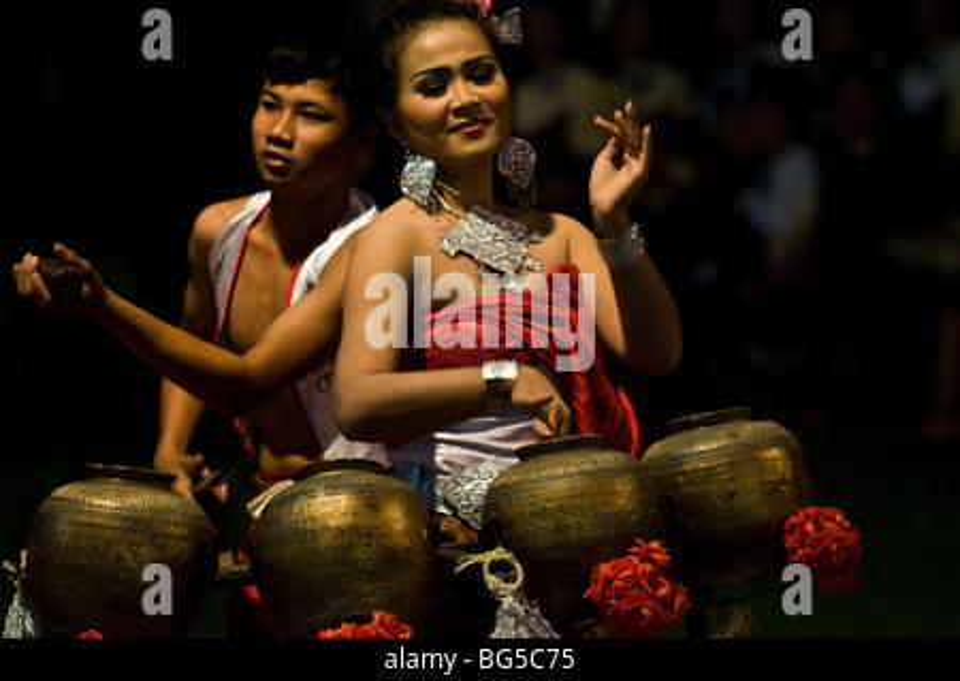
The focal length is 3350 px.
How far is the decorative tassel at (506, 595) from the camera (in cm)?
598.8
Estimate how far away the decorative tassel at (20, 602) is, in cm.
646.5
